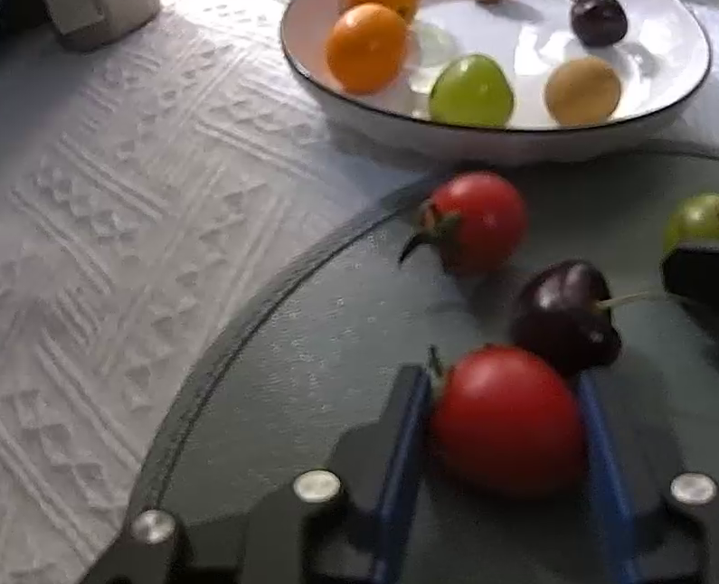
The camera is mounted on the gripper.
Q1. how far away is the surface at x=506, y=540 from the camera in this shot
Answer in a sentence.
A1. I'd say 4.4 inches.

Q2. Quick one: depth of the green fruit near x=470, y=91? Answer in a sentence.
A2. The green fruit near x=470, y=91 sits about 6.6 inches away.

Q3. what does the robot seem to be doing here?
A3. picking up small fruits

Q4. The dark cherry near x=600, y=19 further away than the surface at x=473, y=505? Return a boolean.
A4. True

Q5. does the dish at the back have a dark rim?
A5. yes, it does

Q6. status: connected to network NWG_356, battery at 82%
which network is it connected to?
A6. NWG_356

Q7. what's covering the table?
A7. a white patterned cloth

Q8. Find how much deeper the round grey mat near x=324, y=315 is than the red tomato near x=509, y=420 in this image. Tell me briefly.
A8. About 2.1 inches.

